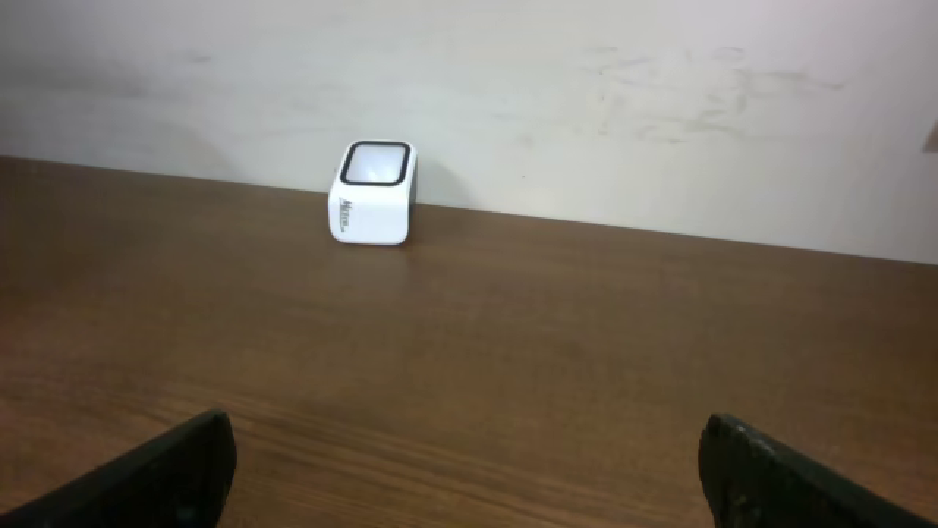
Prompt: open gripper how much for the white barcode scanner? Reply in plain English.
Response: About 95 mm, judging by the image.

